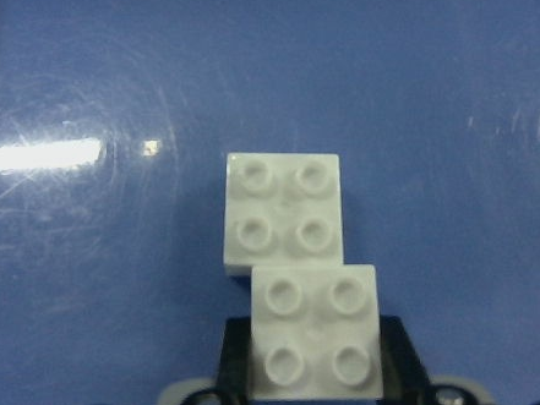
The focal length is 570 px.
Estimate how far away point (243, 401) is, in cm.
12.0
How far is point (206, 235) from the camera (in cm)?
17.3
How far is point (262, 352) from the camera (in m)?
0.139
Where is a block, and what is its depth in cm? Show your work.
Pixel: (315, 316)
Opposite edges: (316, 268), (316, 399)
Apparent size = 399 - 268 = 131 px
Physical size: about 3.1 cm
Distance from the camera = focal length * physical size / apparent size = 570 * 3.1 / 131 = 13.5 cm
